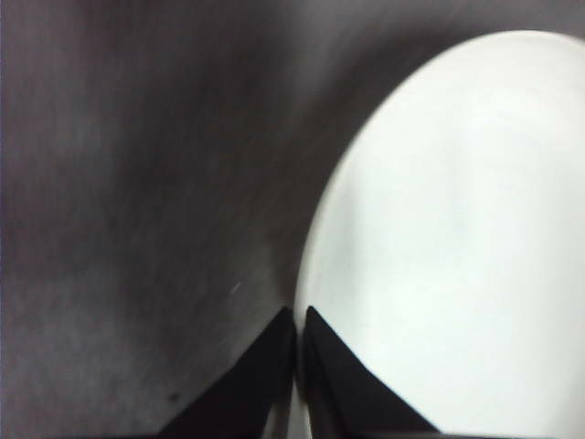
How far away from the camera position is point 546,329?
17.3cm

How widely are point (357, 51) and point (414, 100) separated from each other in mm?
75

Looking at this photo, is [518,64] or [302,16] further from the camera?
[302,16]

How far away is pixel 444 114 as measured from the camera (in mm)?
134

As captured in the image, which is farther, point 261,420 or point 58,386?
point 58,386

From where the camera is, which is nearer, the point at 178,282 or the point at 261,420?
the point at 261,420

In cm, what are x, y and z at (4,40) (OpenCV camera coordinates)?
(-11.3, -6.8, 15.7)

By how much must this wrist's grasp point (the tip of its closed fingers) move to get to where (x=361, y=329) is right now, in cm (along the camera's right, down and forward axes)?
(1.9, 0.6, 1.1)

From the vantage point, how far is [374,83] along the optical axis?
0.190 metres

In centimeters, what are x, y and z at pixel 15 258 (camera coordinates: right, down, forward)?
(-10.8, 1.5, 15.9)

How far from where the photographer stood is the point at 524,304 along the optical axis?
16.7 centimetres

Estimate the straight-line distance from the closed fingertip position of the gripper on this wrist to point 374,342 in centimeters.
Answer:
2.9

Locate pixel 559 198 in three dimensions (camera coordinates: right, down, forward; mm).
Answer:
(109, -9, 175)

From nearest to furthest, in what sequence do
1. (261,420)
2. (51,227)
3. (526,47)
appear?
1. (261,420)
2. (526,47)
3. (51,227)

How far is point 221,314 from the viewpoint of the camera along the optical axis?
175 mm

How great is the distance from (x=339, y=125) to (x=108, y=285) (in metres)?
0.118

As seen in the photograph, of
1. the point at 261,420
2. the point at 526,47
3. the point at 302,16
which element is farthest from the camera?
the point at 302,16

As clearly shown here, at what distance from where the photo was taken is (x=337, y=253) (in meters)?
0.126

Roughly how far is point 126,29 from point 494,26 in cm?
16.9

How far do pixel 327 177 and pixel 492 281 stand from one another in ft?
0.258

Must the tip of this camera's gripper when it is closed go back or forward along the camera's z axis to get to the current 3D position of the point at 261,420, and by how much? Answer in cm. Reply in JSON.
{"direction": "back", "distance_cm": 4.9}

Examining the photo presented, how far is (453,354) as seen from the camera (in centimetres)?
15.0

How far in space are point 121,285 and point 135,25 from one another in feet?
0.344

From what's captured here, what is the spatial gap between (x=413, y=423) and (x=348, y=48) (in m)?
0.162

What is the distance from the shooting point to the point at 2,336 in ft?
0.518

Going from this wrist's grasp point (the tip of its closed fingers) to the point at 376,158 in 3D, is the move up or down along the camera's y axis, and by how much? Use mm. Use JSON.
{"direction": "up", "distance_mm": 49}

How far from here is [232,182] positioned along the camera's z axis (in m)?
0.177
